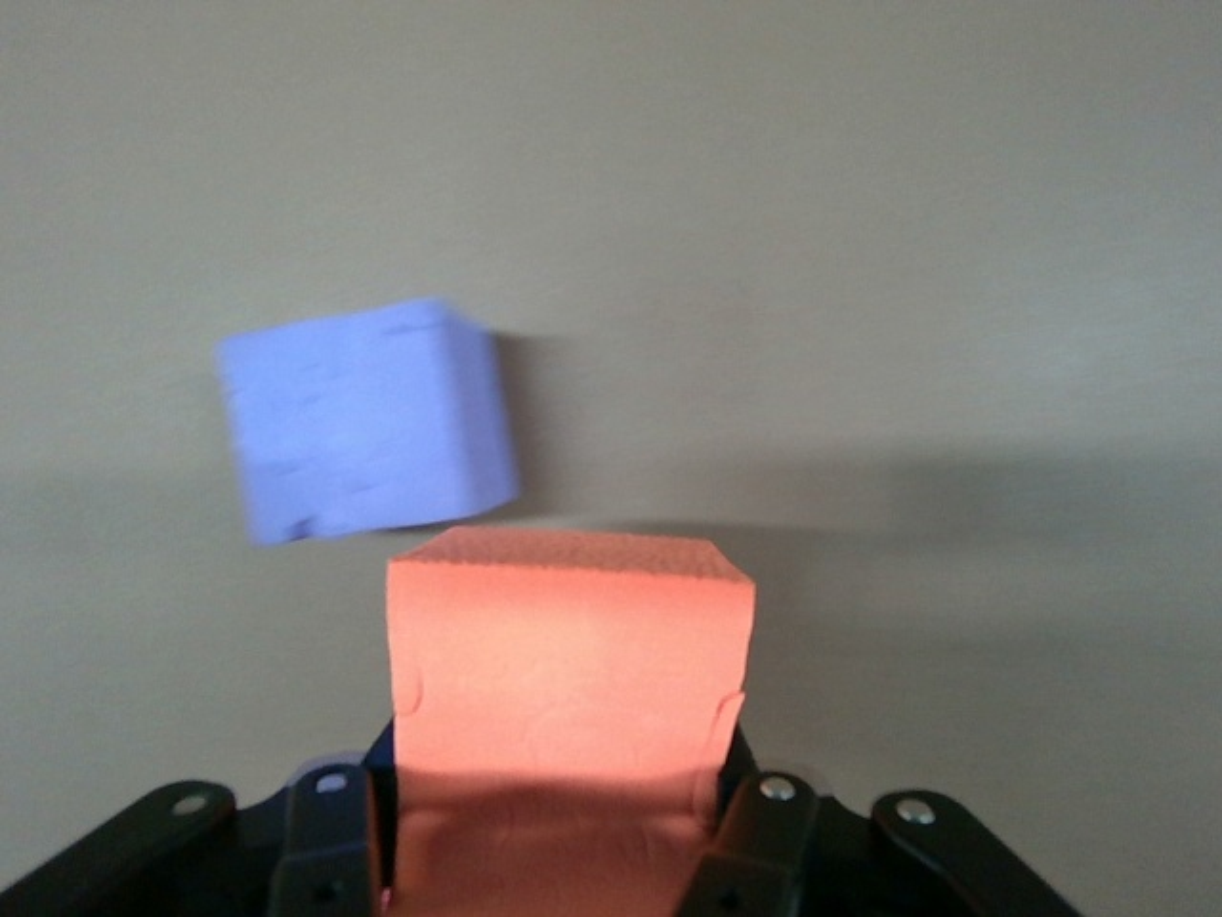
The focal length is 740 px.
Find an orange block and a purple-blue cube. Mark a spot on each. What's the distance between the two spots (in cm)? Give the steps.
Orange block: at (569, 663), depth ≈ 12.2 cm
Purple-blue cube: at (367, 415), depth ≈ 19.6 cm
Offset across the image ≈ 7.4 cm
Depth offset = 19.6 - 12.2 = 7.4 cm
Straight-line distance = sqrt(offset across the image^2 + depth offset^2) = sqrt(7.4^2 + 7.4^2) = 10.5 cm
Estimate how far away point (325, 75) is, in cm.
25.2
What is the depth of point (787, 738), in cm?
25.2
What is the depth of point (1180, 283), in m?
0.235
